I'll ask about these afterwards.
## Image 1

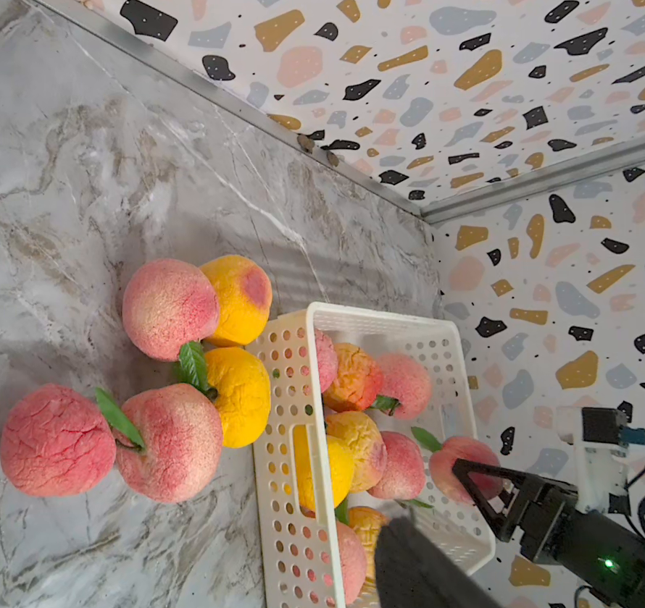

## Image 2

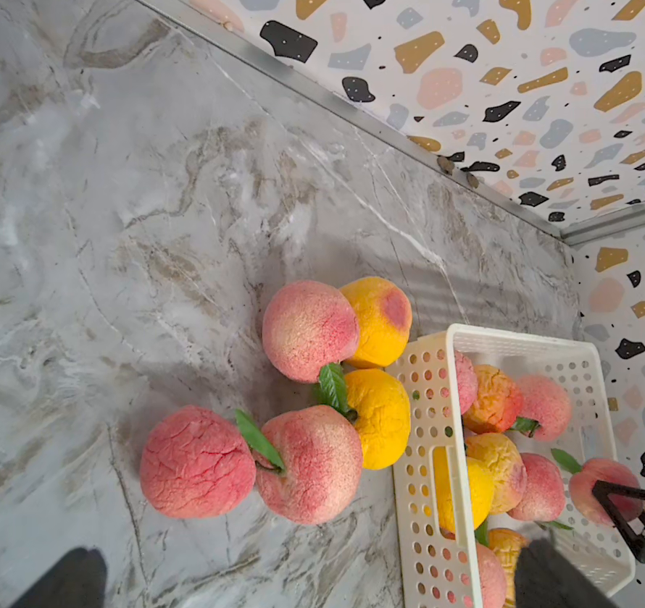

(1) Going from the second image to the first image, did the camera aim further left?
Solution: No
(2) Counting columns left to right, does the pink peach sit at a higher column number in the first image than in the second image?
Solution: No
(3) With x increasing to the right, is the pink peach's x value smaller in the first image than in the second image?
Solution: Yes
